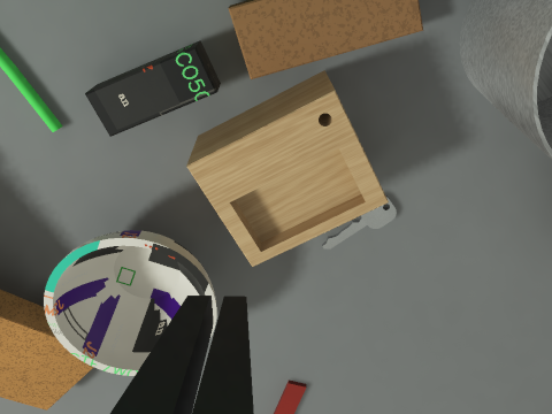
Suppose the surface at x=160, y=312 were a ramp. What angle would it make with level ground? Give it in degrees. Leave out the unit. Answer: 52
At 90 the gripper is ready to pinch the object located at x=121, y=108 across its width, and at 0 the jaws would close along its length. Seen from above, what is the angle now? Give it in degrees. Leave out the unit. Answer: 23
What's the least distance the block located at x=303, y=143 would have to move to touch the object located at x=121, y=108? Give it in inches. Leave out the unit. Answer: 0.7
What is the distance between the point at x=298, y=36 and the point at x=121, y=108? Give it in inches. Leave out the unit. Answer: 3.5
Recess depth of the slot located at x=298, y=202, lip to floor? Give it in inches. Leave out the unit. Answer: 0.4
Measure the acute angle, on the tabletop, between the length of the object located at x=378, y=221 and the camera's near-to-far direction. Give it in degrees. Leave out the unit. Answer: 55
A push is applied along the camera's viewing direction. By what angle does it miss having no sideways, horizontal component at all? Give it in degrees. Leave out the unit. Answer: 25
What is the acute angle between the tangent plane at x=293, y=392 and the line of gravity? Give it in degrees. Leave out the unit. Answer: 90
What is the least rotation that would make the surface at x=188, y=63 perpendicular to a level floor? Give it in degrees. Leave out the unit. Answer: 90
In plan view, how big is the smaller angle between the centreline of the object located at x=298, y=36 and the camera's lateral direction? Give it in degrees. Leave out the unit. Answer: 17
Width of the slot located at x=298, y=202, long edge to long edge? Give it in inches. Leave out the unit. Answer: 1.2
